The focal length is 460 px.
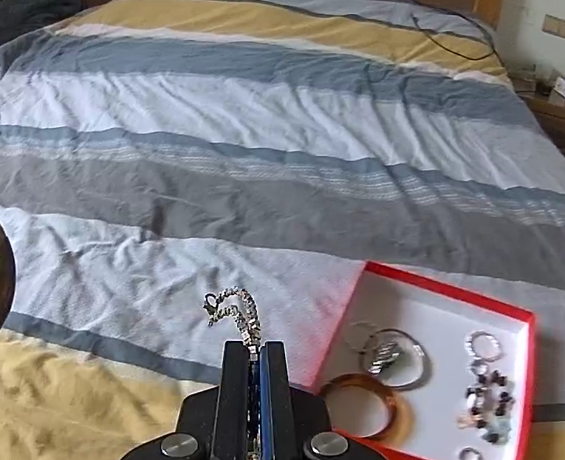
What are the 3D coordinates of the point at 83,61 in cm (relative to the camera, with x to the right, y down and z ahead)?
(-56.1, -48.3, 114.7)

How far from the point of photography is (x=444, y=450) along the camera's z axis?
36.4 cm

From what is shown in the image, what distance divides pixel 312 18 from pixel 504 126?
2.507 feet

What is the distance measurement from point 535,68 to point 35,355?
215.6 cm

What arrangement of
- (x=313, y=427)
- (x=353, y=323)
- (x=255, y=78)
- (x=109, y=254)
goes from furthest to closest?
(x=255, y=78) > (x=109, y=254) > (x=353, y=323) > (x=313, y=427)

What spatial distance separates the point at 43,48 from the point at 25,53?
0.223 feet

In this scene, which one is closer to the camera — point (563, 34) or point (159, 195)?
point (159, 195)

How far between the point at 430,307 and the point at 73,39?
55.30 inches

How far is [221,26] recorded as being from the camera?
1388mm

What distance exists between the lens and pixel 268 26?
1392 millimetres

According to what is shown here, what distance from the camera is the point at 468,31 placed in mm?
1425

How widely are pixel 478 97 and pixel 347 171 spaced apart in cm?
66.5

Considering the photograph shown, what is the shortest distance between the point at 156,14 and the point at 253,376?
5.208ft

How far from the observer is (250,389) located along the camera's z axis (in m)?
0.103

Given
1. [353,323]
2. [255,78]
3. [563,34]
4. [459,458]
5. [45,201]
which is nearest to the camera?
[459,458]

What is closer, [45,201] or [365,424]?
[365,424]

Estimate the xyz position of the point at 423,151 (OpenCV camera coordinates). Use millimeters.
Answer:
(260, -144, 804)

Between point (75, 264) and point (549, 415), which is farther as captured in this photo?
point (75, 264)

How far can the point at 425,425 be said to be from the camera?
0.384 meters

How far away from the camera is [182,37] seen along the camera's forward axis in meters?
1.329

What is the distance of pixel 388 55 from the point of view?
1.349 meters

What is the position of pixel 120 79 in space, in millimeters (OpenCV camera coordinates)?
(-388, -367, 1015)

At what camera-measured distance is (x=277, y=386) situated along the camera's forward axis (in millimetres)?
99
